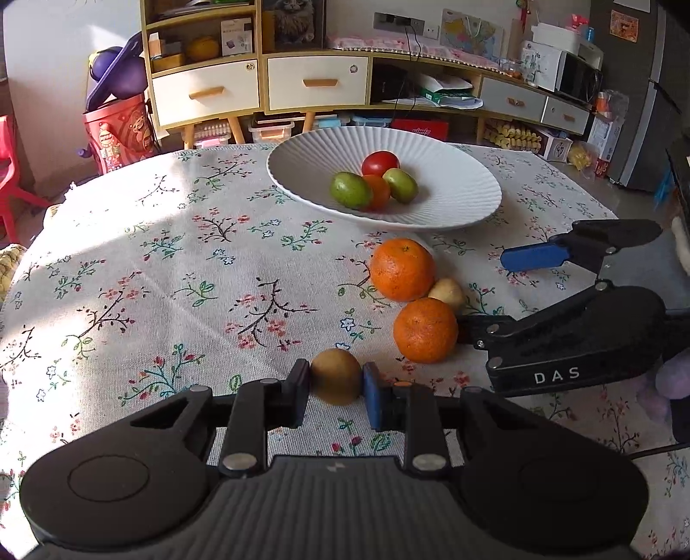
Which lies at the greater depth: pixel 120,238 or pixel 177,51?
The more distant is pixel 177,51.

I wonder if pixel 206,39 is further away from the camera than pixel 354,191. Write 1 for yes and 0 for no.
1

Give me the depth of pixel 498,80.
Close to 1078 mm.

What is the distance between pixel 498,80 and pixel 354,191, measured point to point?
That's roughly 1434 mm.

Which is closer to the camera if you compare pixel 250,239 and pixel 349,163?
Should be pixel 250,239.

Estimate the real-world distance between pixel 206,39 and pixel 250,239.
Approximately 1124 mm.

